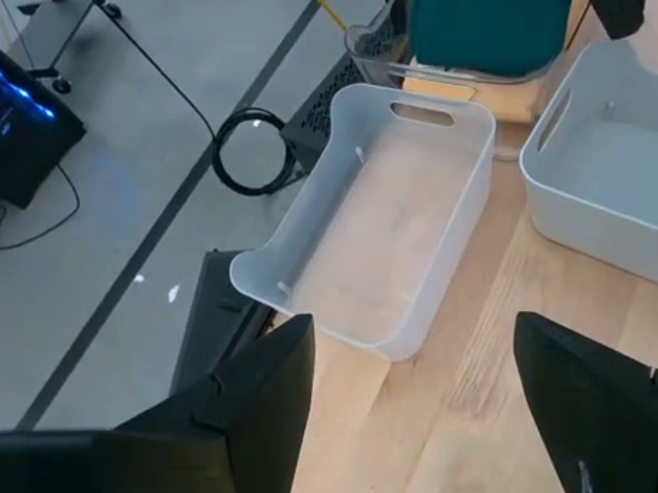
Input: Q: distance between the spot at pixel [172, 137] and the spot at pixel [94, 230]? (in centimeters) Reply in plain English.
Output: The estimated distance from the spot at pixel [94, 230] to the spot at pixel [172, 137] is 47.8 centimeters.
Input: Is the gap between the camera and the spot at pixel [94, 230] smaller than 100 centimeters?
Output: Nope
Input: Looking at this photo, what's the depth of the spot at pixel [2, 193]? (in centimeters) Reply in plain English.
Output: In camera coordinates, the spot at pixel [2, 193] has a depth of 203.8 centimeters.
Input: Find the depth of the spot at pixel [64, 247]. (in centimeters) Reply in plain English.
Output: From where the picture was taken, the spot at pixel [64, 247] is about 186.3 centimeters away.
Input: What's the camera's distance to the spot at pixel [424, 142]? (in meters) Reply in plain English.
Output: Looking through the camera, the spot at pixel [424, 142] is about 0.412 meters away.
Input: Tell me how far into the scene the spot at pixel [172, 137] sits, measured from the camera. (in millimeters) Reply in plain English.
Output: In this image, the depth of the spot at pixel [172, 137] is roughly 1940 millimeters.
